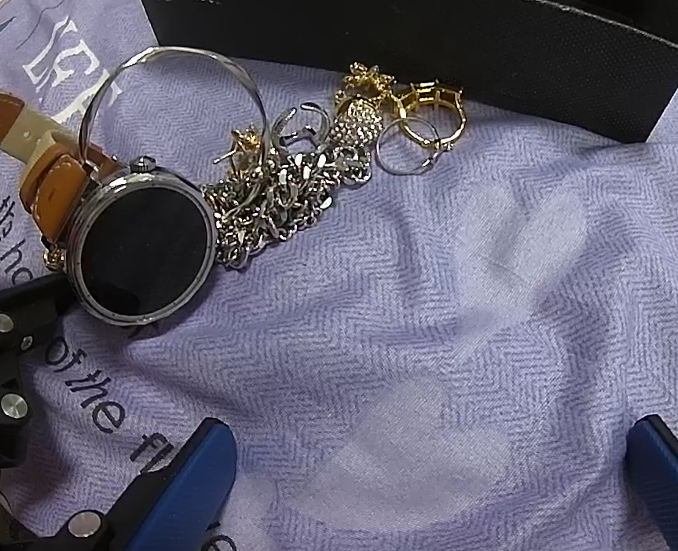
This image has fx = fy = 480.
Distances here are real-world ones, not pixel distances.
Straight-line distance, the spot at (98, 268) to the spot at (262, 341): 1.8 inches.
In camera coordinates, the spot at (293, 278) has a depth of 5.0 inches.
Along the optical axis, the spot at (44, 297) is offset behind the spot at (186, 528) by 1.7 inches.
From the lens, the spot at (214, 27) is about 6.3 inches away.
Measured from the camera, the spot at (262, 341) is 4.7 inches away.
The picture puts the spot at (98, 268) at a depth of 4.2 inches.
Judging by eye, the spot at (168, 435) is 4.5 inches from the camera.
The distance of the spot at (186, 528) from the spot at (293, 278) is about 2.7 inches.
